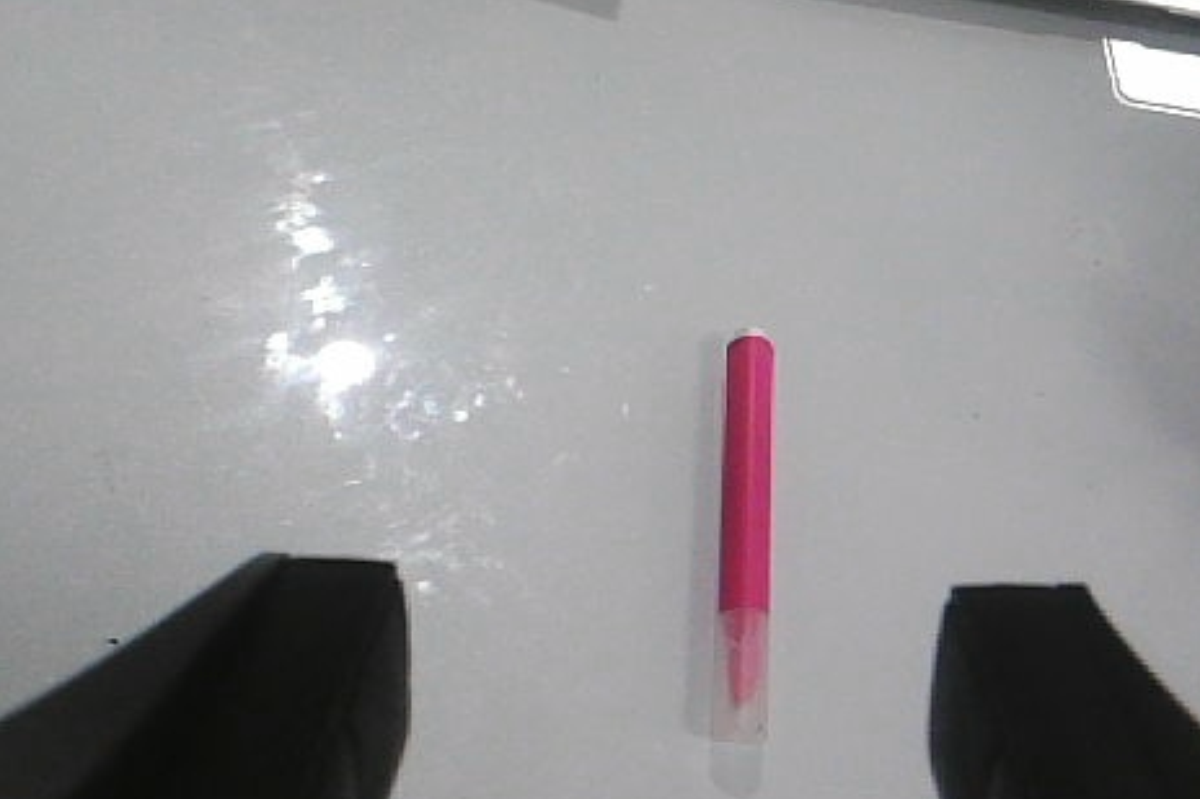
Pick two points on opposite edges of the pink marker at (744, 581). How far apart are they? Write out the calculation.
Physical size ≈ 12.7 cm
Endpoints: (740, 741), (751, 332)
Apparent size = sqrt((751 - 740)^2 + (741 - 332)^2) = 409 px
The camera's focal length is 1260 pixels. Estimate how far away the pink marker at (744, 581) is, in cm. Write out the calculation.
Depth = focal length * physical size / apparent size = 1260 * 12.7 / 409 = 39.1 cm
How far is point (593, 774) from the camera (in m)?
0.346
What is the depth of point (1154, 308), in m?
0.474
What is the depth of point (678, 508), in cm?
39.1
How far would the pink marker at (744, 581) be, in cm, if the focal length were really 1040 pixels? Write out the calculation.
Depth = focal length * physical size / apparent size = 1040 * 12.7 / 409 = 32.3 cm
